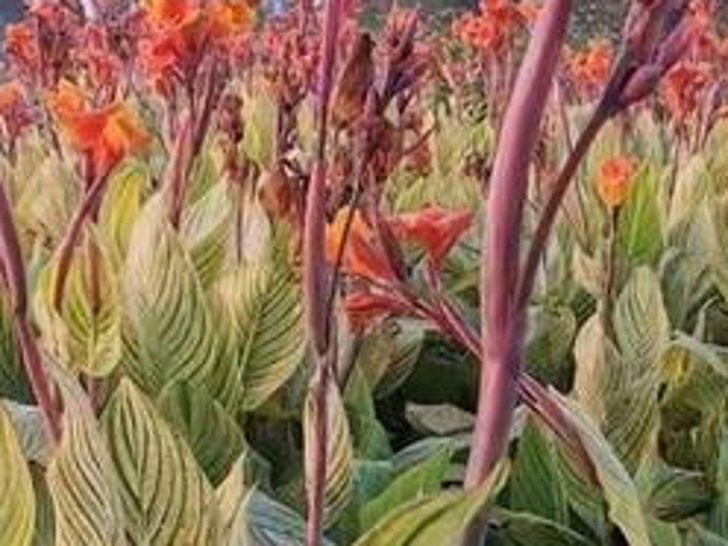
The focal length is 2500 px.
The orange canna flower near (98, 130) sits 2.9m from the camera.
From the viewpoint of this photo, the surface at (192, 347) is 3.0m away.
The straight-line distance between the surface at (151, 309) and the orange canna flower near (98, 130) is 0.2m.
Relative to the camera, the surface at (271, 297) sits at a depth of 3.0m.
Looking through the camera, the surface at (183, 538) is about 2.8m away.
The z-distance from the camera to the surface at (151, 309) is 3.0m.
